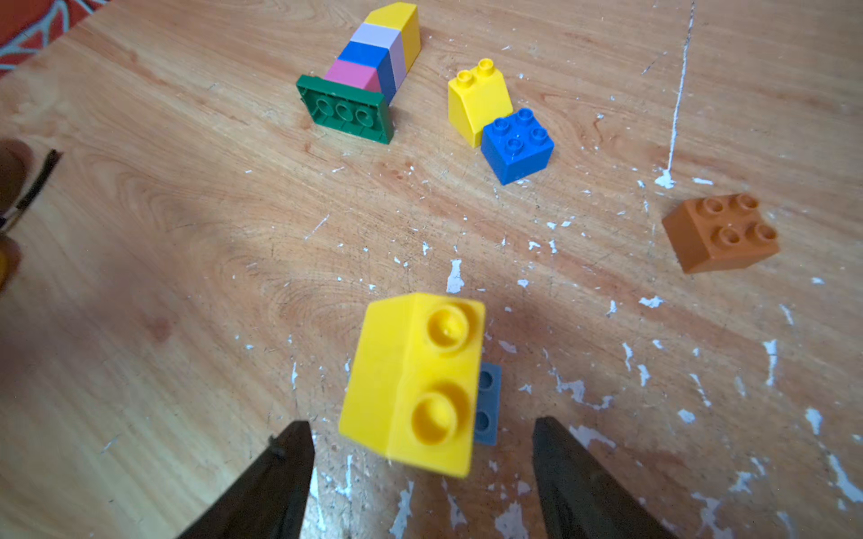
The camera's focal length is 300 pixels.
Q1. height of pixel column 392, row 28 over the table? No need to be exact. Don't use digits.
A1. Three centimetres.

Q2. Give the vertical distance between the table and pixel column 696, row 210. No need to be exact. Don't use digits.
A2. Two centimetres.

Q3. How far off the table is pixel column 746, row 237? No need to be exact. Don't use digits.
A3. Two centimetres.

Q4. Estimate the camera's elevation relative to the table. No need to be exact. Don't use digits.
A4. Sixteen centimetres.

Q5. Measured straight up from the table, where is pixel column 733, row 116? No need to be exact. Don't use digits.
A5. Zero centimetres.

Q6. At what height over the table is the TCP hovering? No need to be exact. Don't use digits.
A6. Five centimetres.

